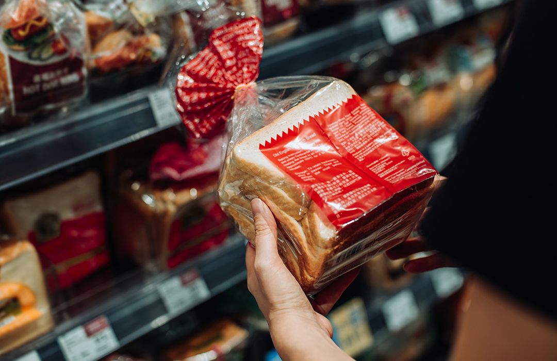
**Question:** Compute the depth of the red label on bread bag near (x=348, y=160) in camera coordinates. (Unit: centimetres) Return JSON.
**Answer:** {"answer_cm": 77.6}

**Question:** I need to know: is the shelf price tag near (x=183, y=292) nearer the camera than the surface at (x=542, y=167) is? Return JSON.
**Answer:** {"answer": false}

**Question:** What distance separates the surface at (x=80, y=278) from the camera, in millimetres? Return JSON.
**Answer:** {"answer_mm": 1075}

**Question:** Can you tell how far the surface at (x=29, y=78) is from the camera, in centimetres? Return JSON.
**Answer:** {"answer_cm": 89.1}

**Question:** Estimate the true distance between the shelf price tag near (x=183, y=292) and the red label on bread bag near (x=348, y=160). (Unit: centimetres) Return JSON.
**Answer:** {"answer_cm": 35.7}

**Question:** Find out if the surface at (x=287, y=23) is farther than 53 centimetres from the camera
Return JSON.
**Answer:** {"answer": true}

